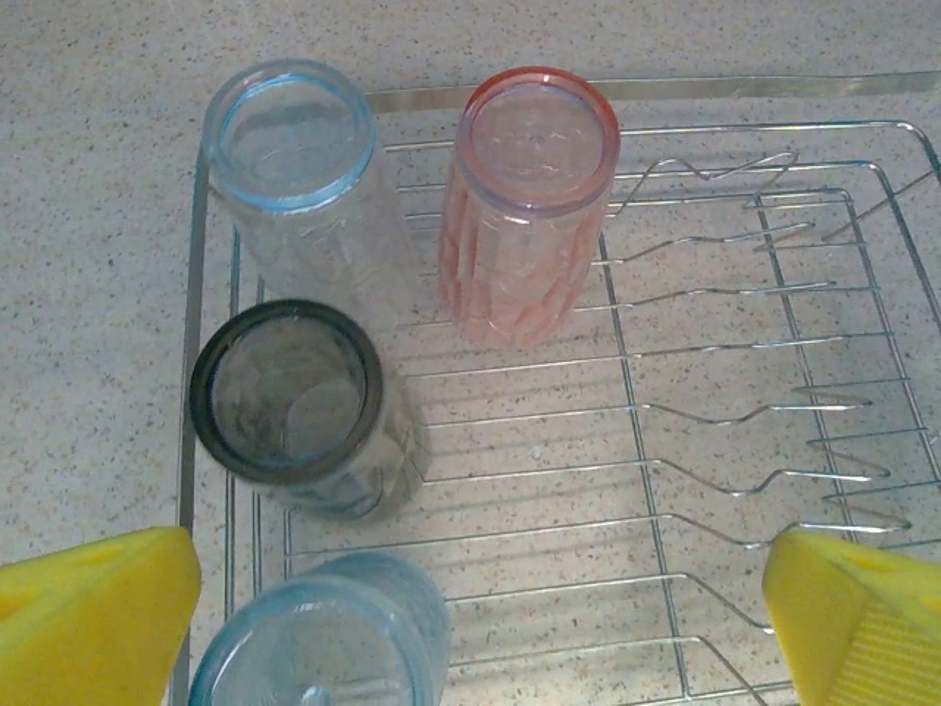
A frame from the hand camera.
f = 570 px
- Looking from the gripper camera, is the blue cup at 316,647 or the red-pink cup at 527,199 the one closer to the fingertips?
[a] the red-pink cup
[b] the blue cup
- [b]
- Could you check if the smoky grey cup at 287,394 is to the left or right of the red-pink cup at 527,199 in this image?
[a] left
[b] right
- [a]
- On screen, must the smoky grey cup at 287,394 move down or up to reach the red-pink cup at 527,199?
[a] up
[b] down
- [a]
